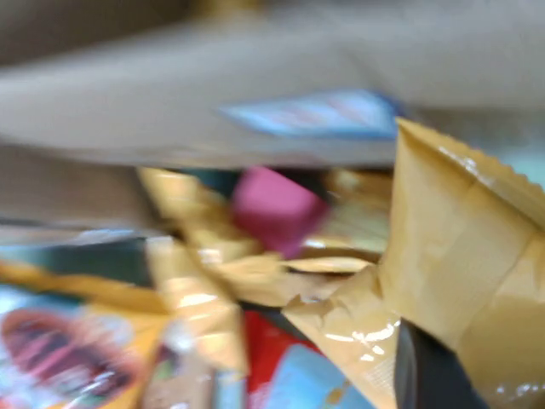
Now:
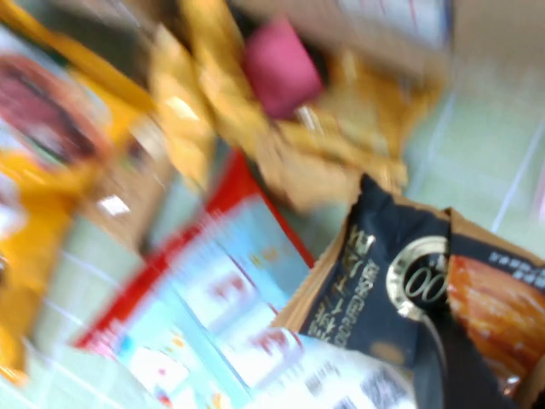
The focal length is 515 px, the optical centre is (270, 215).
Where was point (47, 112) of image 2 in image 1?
[73, 356]
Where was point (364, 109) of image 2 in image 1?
[374, 216]
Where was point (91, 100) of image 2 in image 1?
[112, 326]
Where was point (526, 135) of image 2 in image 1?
out of view
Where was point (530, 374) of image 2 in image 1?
on the gripper
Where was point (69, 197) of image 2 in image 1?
out of view
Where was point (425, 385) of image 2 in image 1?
on the gripper
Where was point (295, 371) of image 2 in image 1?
out of view
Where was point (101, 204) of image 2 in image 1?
out of view
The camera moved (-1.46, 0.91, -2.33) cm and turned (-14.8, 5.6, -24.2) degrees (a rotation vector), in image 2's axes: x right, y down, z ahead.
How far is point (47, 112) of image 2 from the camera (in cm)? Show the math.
In image 1: (73, 356)
Lens distortion: small
With the camera's turn undone = (73, 356) rotated by (14.8, -5.6, 24.2) degrees = (3, 121)
Parallax in x = 3 − 47 = -44 px
Pixels from centre = 3 − 270 = -267 px
Depth = (focal length × move right − pixels from centre × move ahead) / parallax = (515 × (-1.46) − (-267) × (-2.33)) / (-44) = (-751.9 − 622.11) / (-44) = -1374.01 / (-44) = 31.2 cm
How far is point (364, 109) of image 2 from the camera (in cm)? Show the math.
In image 1: (374, 216)
Lens distortion: small
With the camera's turn undone = (374, 216) rotated by (14.8, -5.6, 24.2) degrees = (344, 118)
Parallax in x = 344 − 364 = -20 px
Pixels from centre = 344 − 270 = 74 px
Depth = (focal length × move right − pixels from centre × move ahead) / parallax = (515 × (-1.46) − 74 × (-2.33)) / (-20) = (-751.9 − (-172.42)) / (-20) = -579.48 / (-20) = 29.0 cm
